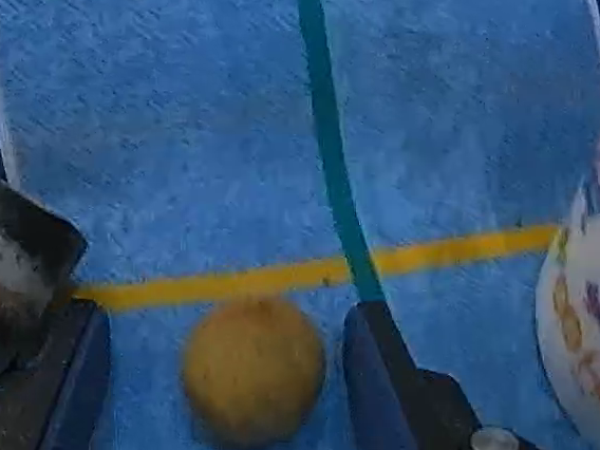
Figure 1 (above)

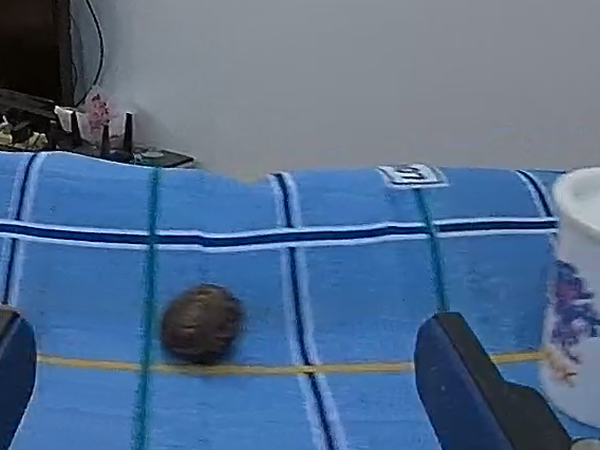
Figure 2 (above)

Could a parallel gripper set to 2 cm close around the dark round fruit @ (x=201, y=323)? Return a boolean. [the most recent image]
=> false
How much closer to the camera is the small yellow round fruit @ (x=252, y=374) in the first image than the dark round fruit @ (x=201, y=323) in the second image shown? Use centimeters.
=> 19.2 cm
